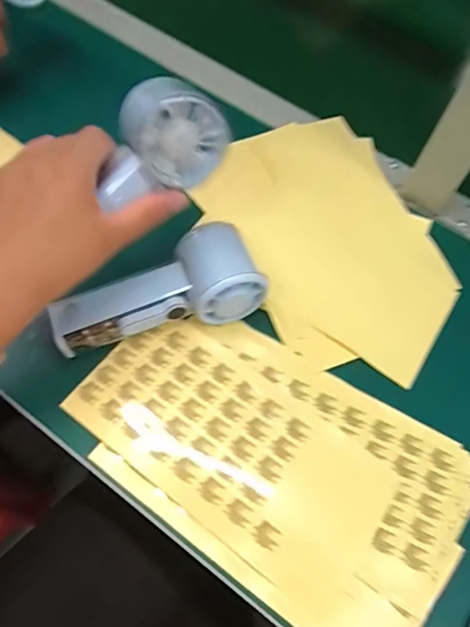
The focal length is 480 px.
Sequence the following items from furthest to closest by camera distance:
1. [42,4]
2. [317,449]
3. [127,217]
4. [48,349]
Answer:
1. [42,4]
2. [48,349]
3. [317,449]
4. [127,217]

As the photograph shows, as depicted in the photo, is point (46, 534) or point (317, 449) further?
point (46, 534)

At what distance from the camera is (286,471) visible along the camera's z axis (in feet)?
1.047

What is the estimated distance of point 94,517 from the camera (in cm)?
46.3

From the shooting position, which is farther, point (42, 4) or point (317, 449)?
point (42, 4)

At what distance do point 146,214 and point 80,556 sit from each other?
13.67 inches

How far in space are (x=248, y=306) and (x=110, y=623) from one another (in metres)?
0.331

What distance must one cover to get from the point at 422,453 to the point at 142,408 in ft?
0.652

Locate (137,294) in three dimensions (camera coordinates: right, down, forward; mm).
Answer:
(-70, -14, 344)

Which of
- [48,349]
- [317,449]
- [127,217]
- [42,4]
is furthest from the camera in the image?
[42,4]

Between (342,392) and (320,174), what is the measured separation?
20.8 cm

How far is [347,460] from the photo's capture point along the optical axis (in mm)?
327

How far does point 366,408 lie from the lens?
34.6 cm

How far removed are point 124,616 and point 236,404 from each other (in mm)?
269

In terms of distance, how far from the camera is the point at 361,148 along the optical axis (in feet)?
1.540

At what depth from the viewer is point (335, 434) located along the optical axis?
1.096ft

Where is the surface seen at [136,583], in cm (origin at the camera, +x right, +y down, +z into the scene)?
(-9.5, 26.0, 46.0)

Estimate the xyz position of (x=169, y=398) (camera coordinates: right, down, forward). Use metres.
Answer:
(-0.046, 0.060, 0.336)

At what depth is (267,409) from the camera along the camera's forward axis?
0.338 meters

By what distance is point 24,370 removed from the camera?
399 mm

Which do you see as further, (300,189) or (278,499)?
(300,189)

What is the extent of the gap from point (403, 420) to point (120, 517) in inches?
11.52

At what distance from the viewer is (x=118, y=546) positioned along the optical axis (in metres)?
0.466
